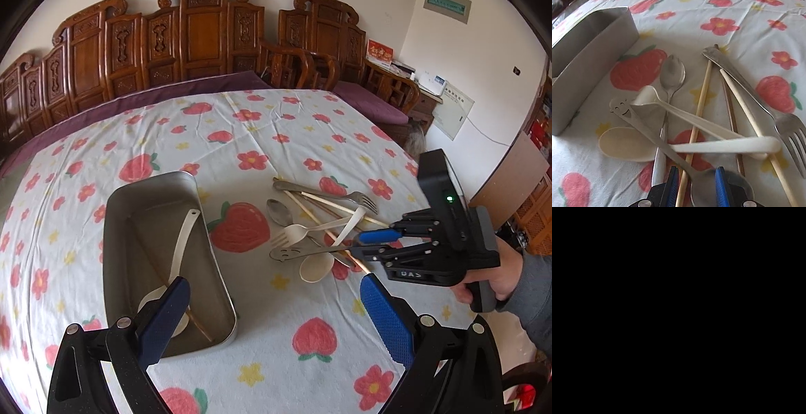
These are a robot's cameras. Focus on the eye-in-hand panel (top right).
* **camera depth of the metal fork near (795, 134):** 11.6 cm
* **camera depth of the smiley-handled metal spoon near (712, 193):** 10.8 cm
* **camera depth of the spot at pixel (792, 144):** 11.5 cm
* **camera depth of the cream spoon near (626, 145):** 14.8 cm
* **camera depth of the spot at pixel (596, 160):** 15.4 cm
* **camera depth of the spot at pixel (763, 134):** 13.2 cm
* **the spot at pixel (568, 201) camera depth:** 13.4 cm
